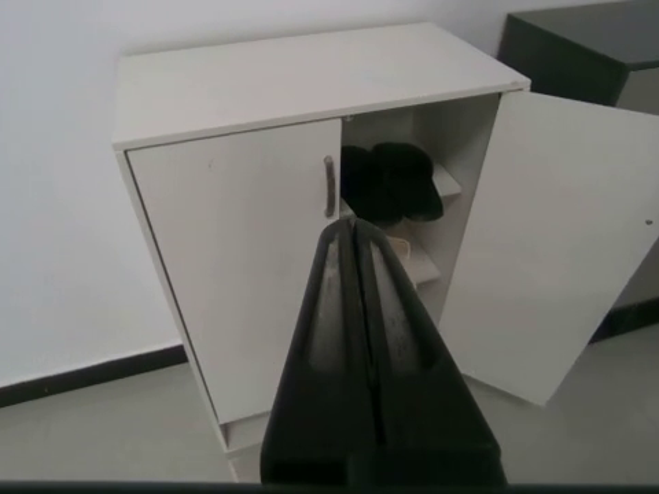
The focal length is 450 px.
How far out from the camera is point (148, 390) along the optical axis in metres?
1.149

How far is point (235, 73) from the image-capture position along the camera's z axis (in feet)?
2.037

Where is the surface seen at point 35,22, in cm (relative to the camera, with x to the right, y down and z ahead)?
(-42.7, -32.5, 64.3)

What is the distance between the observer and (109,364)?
3.679 feet

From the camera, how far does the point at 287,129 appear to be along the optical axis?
54.0 cm

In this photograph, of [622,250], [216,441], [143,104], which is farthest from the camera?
[216,441]

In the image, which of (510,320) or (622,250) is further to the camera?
(510,320)

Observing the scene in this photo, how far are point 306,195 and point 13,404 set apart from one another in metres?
1.025

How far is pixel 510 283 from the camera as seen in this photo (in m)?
0.828

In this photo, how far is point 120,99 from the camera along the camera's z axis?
559 millimetres

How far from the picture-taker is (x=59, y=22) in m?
0.652

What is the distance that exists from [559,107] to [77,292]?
96.5 centimetres

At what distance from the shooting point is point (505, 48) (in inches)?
34.68

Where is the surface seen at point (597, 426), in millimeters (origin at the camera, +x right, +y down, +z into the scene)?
(693, 463, 1177)

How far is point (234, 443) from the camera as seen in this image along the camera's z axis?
3.446 ft

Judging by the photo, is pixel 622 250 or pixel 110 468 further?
pixel 110 468

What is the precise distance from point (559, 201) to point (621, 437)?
0.829 m

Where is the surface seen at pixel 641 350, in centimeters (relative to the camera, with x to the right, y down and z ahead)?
(91.5, 30.5, 134.4)

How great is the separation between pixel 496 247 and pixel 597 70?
31.1 cm

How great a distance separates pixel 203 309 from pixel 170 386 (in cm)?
59.0

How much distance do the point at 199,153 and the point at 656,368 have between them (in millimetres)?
1421

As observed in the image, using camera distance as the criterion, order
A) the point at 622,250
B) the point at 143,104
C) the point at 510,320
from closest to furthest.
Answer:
the point at 143,104 → the point at 622,250 → the point at 510,320

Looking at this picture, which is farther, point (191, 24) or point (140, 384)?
point (140, 384)
